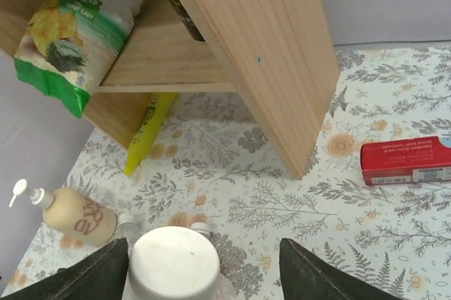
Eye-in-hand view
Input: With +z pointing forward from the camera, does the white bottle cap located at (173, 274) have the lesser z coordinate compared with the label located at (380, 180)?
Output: Yes
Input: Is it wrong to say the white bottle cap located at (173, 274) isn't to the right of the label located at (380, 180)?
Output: No
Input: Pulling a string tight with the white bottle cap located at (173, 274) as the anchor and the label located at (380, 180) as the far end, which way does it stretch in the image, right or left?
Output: Right
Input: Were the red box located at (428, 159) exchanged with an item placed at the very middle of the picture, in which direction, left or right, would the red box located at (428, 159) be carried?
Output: Left
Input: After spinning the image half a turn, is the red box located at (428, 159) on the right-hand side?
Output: No
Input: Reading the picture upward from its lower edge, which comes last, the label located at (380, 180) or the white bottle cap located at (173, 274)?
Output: The label
